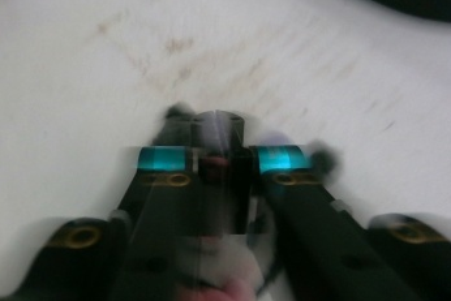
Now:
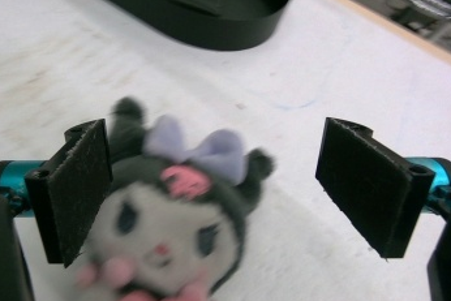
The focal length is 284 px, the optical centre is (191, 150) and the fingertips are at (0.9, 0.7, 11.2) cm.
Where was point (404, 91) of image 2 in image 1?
out of view
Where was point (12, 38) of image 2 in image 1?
[234, 28]
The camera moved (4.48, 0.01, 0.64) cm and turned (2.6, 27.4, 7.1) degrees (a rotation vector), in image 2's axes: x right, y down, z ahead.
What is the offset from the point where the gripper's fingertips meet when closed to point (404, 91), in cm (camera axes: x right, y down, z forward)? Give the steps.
Match in image 1: out of view, so can't triangulate
Depth by eye ~ 25.5 cm
Right of the camera ~ 19.4 cm
Down from the camera ~ -5.4 cm
From the fingertips = (right, down, depth) - fingertips = (19.4, -5.4, 25.5) - (0.9, 0.7, 11.2) = (18.5, -6.1, 14.3) cm
Between the fingers? no
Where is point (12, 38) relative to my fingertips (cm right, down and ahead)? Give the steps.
Match in image 1: (234, 28)
Lens distortion: small
Corrected for the turn = (234, 28) rotated by (-2.6, -27.4, -7.1) degrees = (79, 41)
Disparity in x = 79 - 12 = 67 px
Pixels from centre = 79 - 191 = -112 px
Depth = (focal length * move right - pixels from centre * move ahead) / disparity = (284 * 4.48 - (-112) * 0.64) / 67 = (1272.32 - (-71.68)) / 67 = 1344 / 67 = 20.1 cm
Right of the camera = (x - centre x) * depth / focal length = (12 - 191) * 20.1 / 284 = -12.7 cm
Down from the camera = (y - centre y) * depth / focal length = (38 - 150) * 20.1 / 284 = -7.9 cm
From the fingertips = (right, down, depth) - fingertips = (-12.7, -7.9, 20.1) - (0.9, 0.7, 11.2) = (-13.6, -8.6, 8.9) cm
Between the fingers? no
